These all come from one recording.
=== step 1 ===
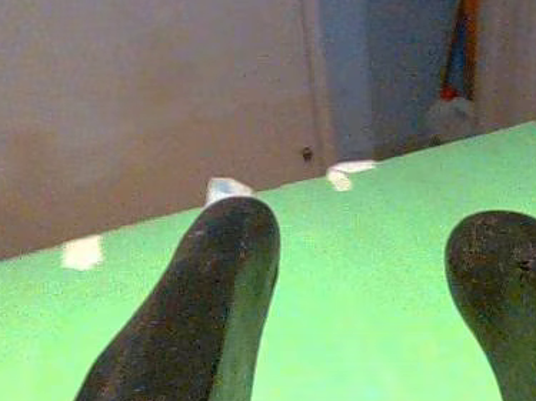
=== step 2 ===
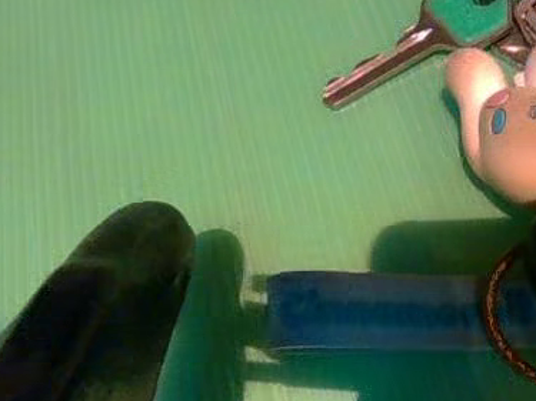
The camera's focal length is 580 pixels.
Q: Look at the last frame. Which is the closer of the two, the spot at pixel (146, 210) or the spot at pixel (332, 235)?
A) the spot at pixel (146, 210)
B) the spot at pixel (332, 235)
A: A
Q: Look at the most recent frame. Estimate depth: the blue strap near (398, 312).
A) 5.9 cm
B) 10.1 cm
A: B
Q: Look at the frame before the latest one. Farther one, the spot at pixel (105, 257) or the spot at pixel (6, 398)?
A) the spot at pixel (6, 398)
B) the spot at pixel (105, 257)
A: B
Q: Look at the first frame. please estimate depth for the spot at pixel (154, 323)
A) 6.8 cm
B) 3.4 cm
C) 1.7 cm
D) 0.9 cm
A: A
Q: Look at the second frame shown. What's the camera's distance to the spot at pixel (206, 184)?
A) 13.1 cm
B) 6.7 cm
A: A
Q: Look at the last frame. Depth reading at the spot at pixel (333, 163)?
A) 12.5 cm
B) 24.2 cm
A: A
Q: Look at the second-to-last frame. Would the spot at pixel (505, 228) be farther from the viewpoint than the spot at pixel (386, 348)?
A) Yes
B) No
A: B
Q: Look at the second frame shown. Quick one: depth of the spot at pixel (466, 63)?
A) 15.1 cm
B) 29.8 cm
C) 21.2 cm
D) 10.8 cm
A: D
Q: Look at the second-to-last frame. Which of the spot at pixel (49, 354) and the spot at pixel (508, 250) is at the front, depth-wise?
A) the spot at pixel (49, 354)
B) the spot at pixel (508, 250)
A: B
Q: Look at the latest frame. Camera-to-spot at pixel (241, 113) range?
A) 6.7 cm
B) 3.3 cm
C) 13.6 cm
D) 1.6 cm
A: C
